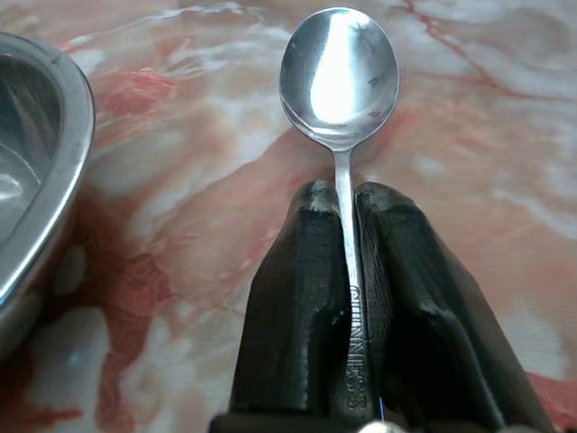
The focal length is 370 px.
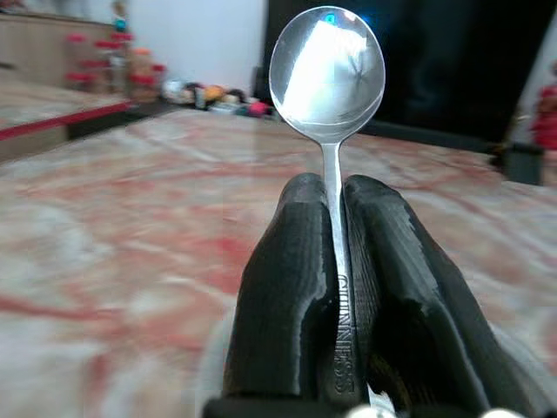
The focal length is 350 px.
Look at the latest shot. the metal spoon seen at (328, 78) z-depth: 4.8 inches
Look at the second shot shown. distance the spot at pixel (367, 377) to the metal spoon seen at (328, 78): 3.7 inches
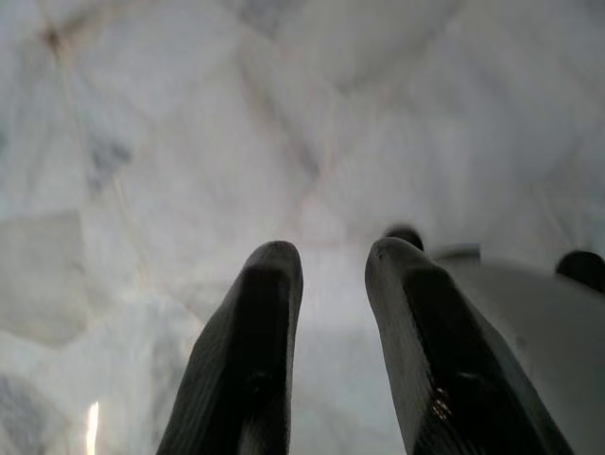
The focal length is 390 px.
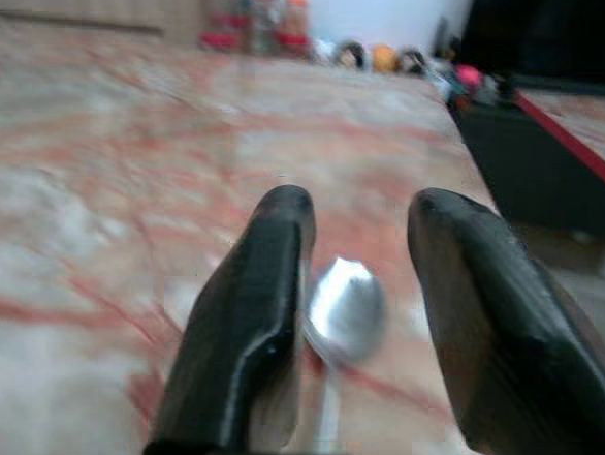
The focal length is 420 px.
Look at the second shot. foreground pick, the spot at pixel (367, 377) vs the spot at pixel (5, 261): the spot at pixel (367, 377)
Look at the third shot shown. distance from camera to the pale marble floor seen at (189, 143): 28.0 inches
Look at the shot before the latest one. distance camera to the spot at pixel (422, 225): 26.0 inches
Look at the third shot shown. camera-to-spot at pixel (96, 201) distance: 29.3 inches
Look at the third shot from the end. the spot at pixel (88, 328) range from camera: 9.4 inches
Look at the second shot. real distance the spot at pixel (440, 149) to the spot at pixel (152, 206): 28.1 inches
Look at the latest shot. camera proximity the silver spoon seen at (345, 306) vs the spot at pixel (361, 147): the silver spoon seen at (345, 306)
